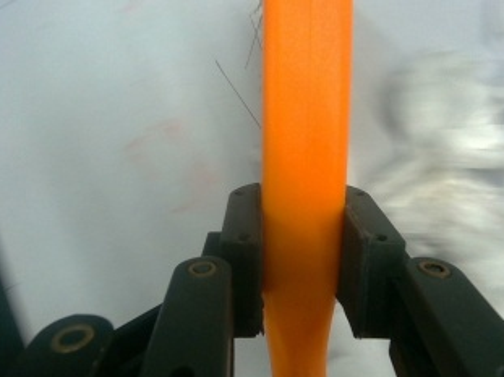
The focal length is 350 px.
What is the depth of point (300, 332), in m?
0.095
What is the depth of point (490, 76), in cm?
16.3
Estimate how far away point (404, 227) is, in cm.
15.6
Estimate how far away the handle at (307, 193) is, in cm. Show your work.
Real span ≈ 2.1 cm
Edge pixels: (261, 193), (344, 194)
Span in pixels = √((344 − 261)² + (194 − 193)²) = 83 px
Depth = focal length × real span / span in pixels = 350 × 2.1 / 83 = 8.9 cm
